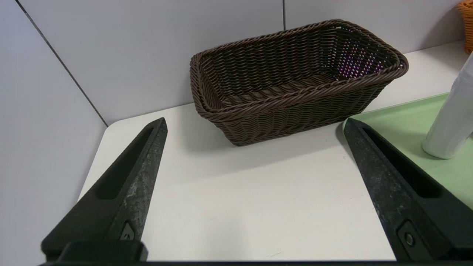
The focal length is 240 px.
The actual length of the dark basket is close to 29.4 centimeters.
The dark basket lies at roughly 48.4 centimeters from the camera.
